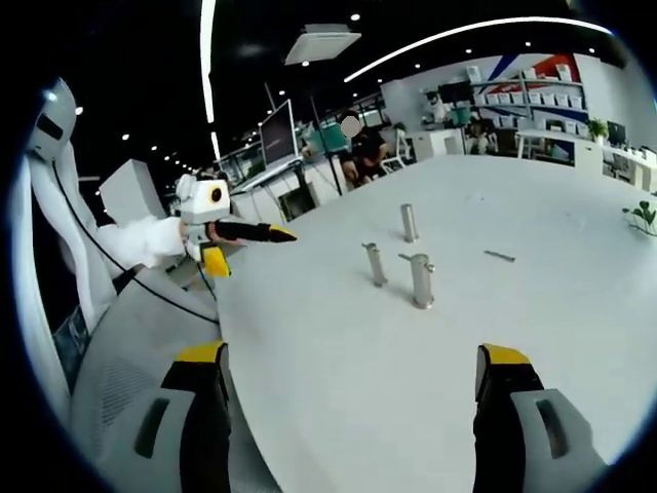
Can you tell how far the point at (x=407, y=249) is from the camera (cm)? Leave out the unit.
35.7
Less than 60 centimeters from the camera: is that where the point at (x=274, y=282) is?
Yes
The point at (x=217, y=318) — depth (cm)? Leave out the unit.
34.8
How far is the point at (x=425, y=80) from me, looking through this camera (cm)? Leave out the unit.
399.6
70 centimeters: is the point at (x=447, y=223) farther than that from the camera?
No
